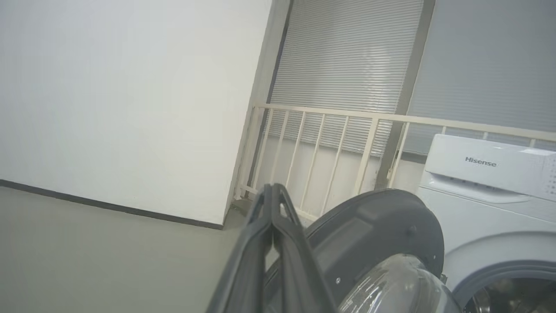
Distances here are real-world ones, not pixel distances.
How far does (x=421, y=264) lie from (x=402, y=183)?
745 millimetres

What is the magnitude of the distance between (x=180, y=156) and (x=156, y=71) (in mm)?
539

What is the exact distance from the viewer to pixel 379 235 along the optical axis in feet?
0.76

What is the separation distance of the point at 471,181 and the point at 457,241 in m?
0.12

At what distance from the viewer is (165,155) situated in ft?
4.31

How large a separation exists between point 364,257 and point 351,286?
0.03m

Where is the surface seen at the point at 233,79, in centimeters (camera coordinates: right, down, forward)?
(-28.3, -45.4, 131.3)

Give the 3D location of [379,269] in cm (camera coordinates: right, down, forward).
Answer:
(11.8, 13.6, 23.7)

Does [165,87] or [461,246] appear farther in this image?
[165,87]

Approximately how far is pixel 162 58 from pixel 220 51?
346mm

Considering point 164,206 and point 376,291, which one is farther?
point 164,206

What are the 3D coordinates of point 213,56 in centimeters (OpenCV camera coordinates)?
(-40.1, -59.1, 128.0)

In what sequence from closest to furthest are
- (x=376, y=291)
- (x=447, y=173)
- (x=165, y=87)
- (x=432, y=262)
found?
(x=376, y=291)
(x=432, y=262)
(x=447, y=173)
(x=165, y=87)

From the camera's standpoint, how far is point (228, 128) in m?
1.35

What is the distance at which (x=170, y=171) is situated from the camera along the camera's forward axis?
1327 millimetres

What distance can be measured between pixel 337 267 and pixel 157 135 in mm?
1377

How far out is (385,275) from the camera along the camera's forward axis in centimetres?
23.4

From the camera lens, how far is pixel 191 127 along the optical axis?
131.5 centimetres

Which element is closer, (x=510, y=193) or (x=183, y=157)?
(x=510, y=193)

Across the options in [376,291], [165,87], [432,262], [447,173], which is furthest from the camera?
[165,87]

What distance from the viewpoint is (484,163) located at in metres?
0.39

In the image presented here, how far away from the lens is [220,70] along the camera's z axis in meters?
1.29

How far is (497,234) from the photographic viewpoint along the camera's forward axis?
1.201 feet
